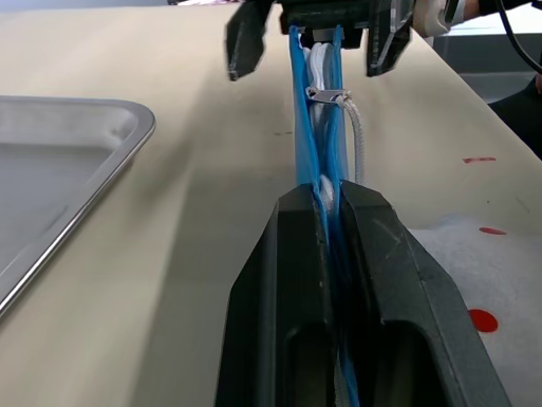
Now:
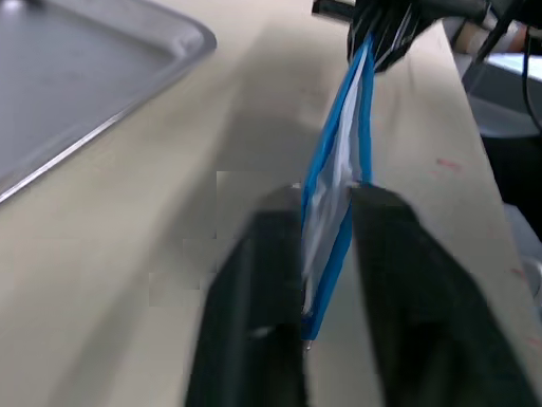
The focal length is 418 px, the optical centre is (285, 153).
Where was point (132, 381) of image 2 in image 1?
out of view
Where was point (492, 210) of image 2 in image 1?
out of view
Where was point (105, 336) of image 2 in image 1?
out of view
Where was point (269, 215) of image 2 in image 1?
on the gripper
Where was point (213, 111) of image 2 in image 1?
[170, 202]
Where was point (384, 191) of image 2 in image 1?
on the gripper
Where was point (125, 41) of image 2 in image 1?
[47, 154]
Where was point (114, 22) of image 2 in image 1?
[32, 136]
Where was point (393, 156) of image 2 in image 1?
[409, 175]
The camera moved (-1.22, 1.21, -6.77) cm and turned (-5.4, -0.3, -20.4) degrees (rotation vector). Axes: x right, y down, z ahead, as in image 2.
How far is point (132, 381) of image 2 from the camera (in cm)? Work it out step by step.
In image 1: out of view, so can't triangulate
Depth by eye ≈ 14.9 cm
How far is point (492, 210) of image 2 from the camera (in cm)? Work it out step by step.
In image 1: out of view, so can't triangulate
Depth by eye ≈ 28.6 cm
